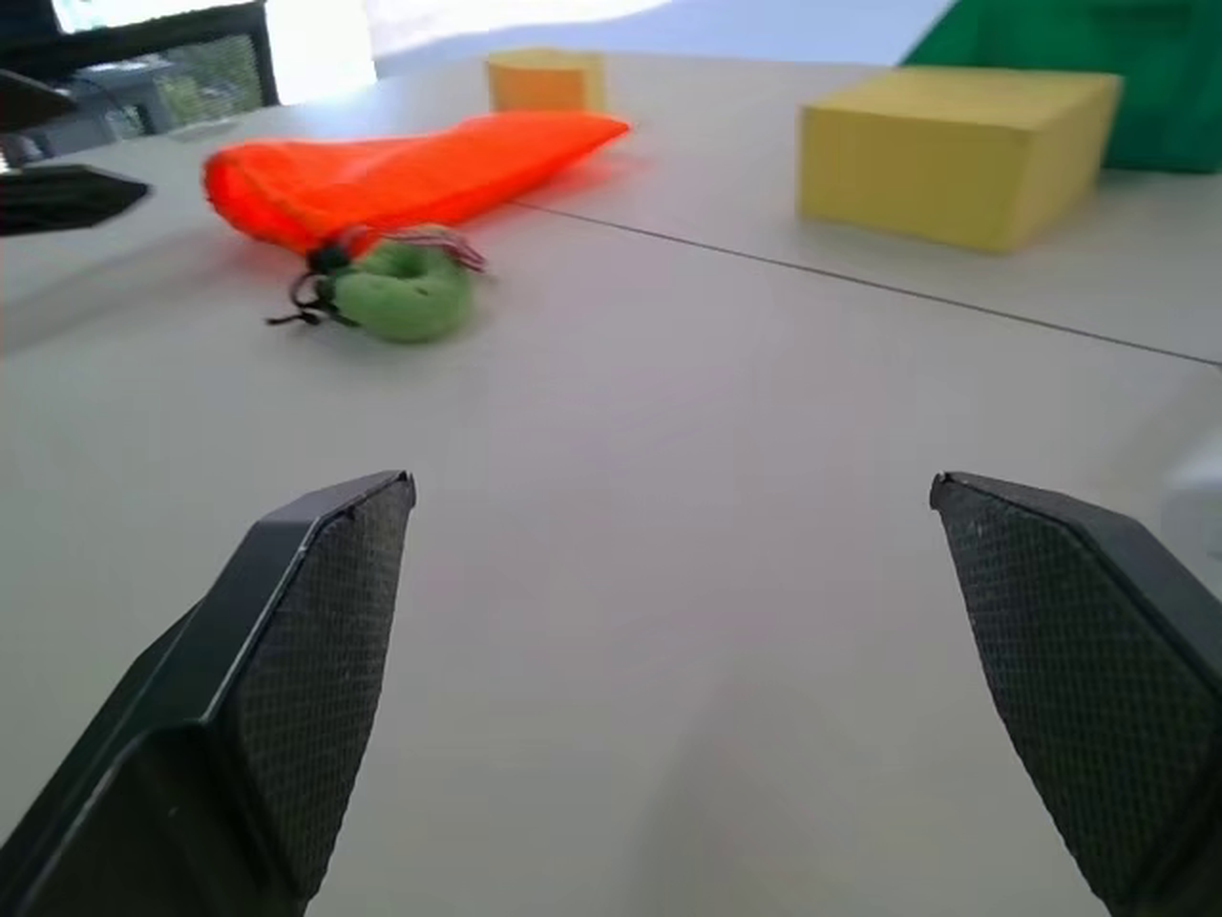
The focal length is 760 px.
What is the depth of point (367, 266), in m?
0.293
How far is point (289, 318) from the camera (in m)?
0.306
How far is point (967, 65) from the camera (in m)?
0.364
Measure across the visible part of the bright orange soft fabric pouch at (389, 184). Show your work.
True size ~ 18.6 cm
Endpoints: (213, 205), (571, 163)
Apparent size = sqrt((571 - 213)**2 + (205 - 163)**2) = 360 px
